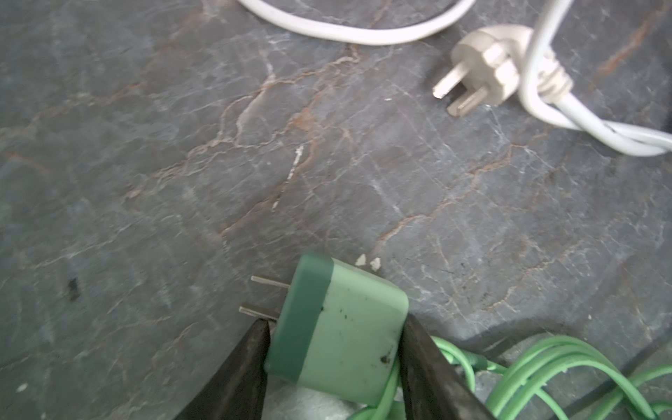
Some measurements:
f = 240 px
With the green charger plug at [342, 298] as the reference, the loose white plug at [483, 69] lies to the right in the picture.
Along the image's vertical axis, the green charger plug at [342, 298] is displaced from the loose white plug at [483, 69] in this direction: down.
